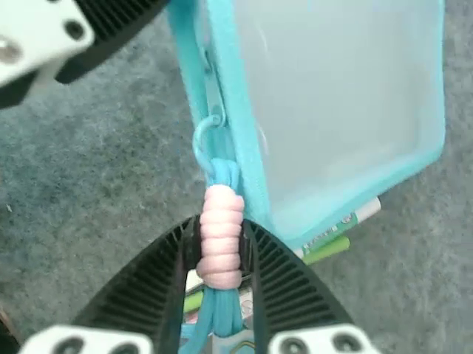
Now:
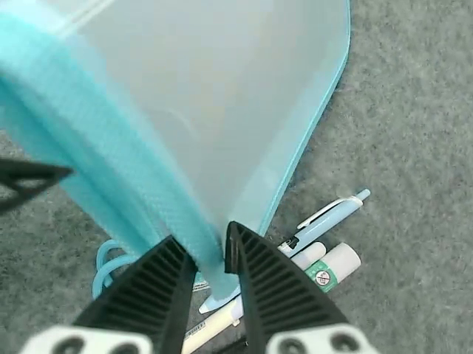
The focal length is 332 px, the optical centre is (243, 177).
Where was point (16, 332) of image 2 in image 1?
[63, 242]
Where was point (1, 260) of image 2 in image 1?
[55, 177]
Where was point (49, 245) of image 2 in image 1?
[98, 168]
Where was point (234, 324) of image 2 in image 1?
hidden
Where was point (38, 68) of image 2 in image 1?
moved
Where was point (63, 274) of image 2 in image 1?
[108, 194]
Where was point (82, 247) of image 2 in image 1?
[127, 172]
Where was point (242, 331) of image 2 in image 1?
hidden
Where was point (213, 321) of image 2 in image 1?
hidden
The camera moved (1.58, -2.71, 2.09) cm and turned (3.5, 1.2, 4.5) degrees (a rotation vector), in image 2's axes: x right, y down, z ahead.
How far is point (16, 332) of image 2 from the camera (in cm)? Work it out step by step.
In image 1: (63, 242)
Lens distortion: small
With the camera's turn undone = (63, 242) rotated by (-3.5, -1.2, -4.5) degrees = (58, 279)
Disparity in y = 279 - 332 = -53 px
Pixels from centre = 279 - 177 = 102 px
Depth = (focal length × move down - pixels from centre × move ahead) / disparity = (332 × (-2.71) - 102 × 2.09) / (-53) = (-899.72 - 213.18) / (-53) = -1112.9 / (-53) = 21.0 cm
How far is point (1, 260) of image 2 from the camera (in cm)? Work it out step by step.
In image 1: (55, 177)
Lens distortion: small
With the camera's turn undone = (55, 177) rotated by (-3.5, -1.2, -4.5) degrees = (46, 213)
Disparity in y = 213 - 260 = -47 px
Pixels from centre = 213 - 177 = 36 px
Depth = (focal length × move down - pixels from centre × move ahead) / disparity = (332 × (-2.71) - 36 × 2.09) / (-47) = (-899.72 - 75.24) / (-47) = -974.96 / (-47) = 20.7 cm
